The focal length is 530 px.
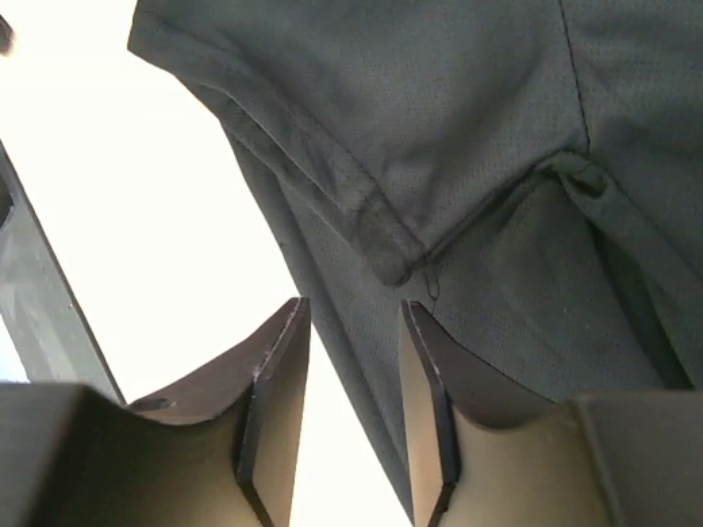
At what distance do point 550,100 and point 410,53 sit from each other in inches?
1.83

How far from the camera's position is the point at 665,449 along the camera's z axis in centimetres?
3.2

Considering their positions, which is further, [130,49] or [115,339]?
[115,339]

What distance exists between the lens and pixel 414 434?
0.108 m

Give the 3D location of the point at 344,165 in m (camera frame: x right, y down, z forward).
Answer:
(-0.003, -0.034, 0.185)

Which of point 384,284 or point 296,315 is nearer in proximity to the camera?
point 296,315

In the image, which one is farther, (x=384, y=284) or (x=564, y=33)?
(x=384, y=284)

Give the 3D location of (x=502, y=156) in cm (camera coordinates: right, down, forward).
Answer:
(4.3, -3.1, 15.1)

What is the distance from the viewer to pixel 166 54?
196 mm

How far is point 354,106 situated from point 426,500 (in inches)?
5.06

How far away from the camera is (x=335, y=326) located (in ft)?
0.658

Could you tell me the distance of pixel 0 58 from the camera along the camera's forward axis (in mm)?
326

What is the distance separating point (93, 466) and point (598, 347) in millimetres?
135

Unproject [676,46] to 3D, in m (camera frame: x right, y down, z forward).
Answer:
(0.076, -0.051, 0.120)

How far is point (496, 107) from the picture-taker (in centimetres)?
14.8

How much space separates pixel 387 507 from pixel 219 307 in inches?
4.45

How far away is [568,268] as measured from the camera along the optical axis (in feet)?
0.468

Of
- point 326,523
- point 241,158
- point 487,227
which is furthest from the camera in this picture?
point 326,523

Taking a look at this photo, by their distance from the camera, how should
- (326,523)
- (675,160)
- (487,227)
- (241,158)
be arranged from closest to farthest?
(675,160)
(487,227)
(241,158)
(326,523)

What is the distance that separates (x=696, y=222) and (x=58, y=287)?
0.349 metres

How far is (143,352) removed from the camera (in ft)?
0.978

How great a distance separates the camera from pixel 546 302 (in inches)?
5.86

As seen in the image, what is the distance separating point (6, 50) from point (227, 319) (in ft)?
0.438
